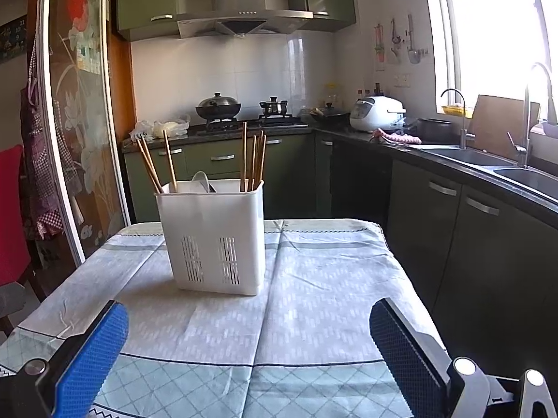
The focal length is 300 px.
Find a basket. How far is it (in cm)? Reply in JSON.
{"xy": [214, 234], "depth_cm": 39.2}
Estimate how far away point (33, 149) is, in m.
1.049
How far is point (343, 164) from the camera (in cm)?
156.3
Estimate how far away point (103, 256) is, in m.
0.572
